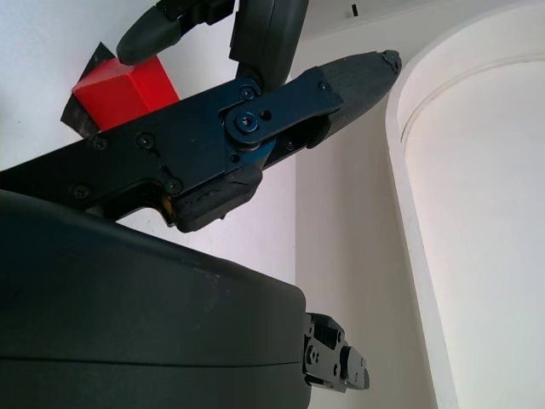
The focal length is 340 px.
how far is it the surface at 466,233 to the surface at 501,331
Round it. 17 centimeters
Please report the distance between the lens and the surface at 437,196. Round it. 65 centimeters
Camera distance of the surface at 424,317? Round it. 48 centimeters
